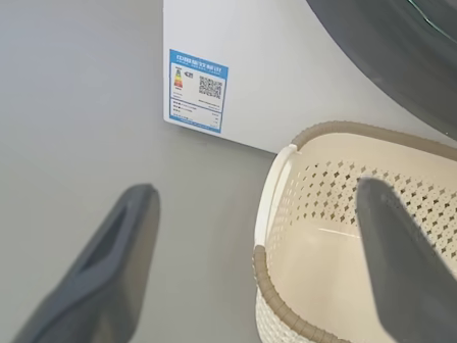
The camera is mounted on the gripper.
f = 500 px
what depth is the blue energy sticker at
Give it in centimeters. Number only.
53
How wide does the hand have to open to take the blue energy sticker? Give it in centimeters. Number only.
6
